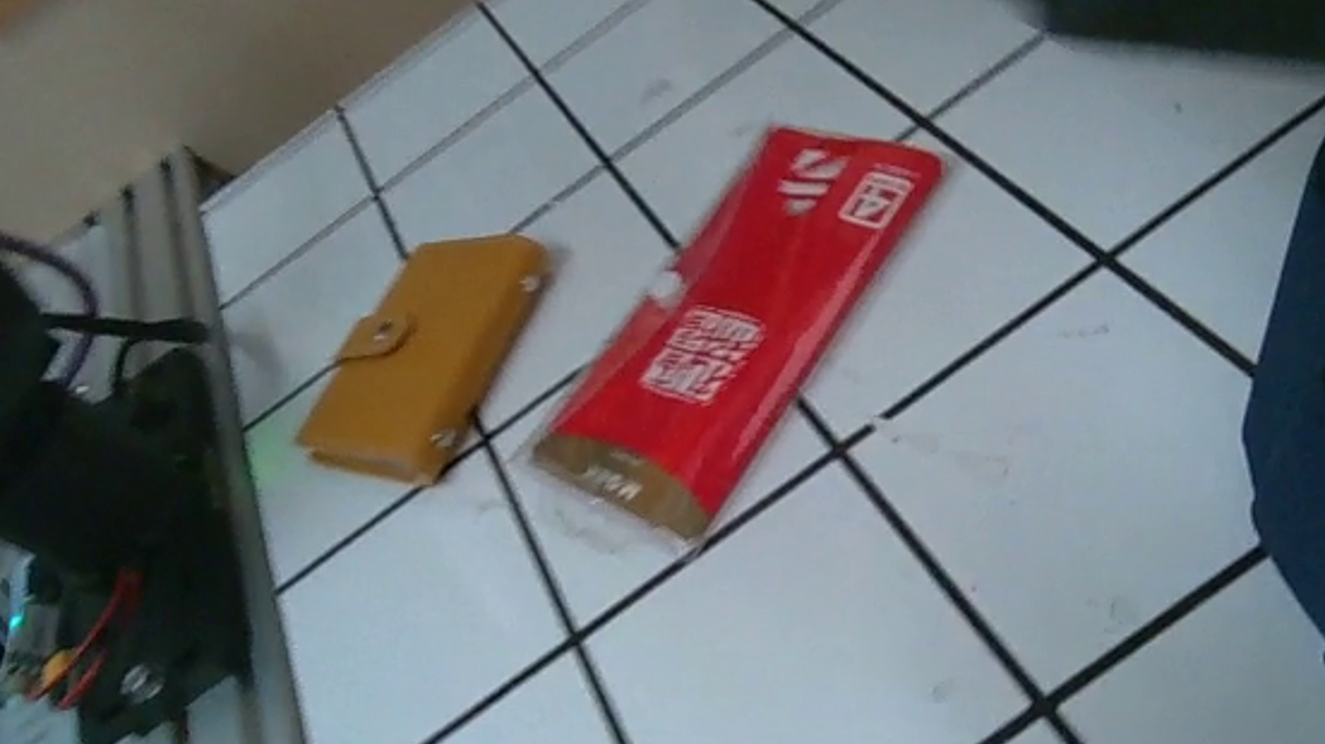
**Question:** If the tan snap wallet were pushed sideways toward the image's nearest edge, would it go right or left?
**Answer:** Left

**Question:** Would tapping the tan snap wallet from the left move it closer to the middle of the image?
**Answer:** Yes

